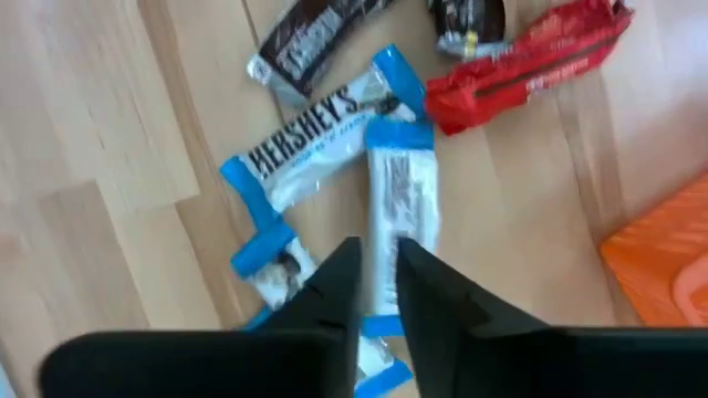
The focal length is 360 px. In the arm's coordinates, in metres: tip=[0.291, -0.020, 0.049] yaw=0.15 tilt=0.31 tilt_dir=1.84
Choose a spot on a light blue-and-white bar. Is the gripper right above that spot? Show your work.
Light blue-and-white bar: pixel (394, 226)
Where the gripper would land: (381, 236)
Error right in the picture ≈ 0.005 m
Error up in the picture ≈ 0.004 m
Picture right, in the arm's axes = (cos(yaw), sin(yaw)) = (cos(0.15), sin(0.15)) = (0.989, 0.149)
Picture up, in the arm's axes = (-sin(yaw), cos(yaw)) = (-0.149, 0.989)
Move = error right · picture right + error up · picture up = 0.005 · (0.989, 0.149) + 0.004 · (-0.149, 0.989) = (0.004, 0.005) m
Goal = tip + move = (0.291, -0.020) + (0.004, 0.005) = (0.295, -0.015) m
Length of the move = √(0.004² + 0.005²) = 0.006 m
Lined up (within 0.02 m)? 0.006 < 0.02, so yes
